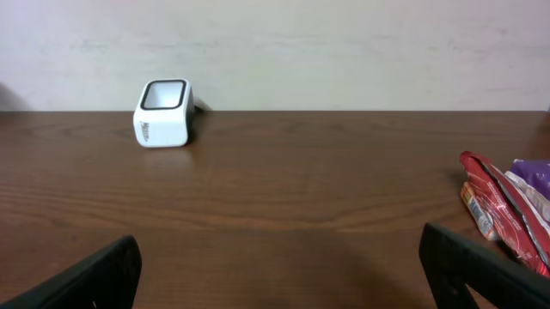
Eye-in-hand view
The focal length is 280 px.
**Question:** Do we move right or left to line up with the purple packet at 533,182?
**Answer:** right

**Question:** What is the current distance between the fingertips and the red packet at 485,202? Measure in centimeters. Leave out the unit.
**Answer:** 32.0

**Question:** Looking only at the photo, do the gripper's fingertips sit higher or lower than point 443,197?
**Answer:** lower

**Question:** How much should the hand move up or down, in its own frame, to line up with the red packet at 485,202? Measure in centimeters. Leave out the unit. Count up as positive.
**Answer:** -10.6

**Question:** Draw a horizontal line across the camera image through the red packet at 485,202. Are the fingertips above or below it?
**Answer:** below

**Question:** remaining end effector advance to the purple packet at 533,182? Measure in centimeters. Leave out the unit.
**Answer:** 20.8

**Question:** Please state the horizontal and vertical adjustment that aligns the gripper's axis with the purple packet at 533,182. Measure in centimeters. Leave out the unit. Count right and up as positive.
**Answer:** 30.1, -9.3

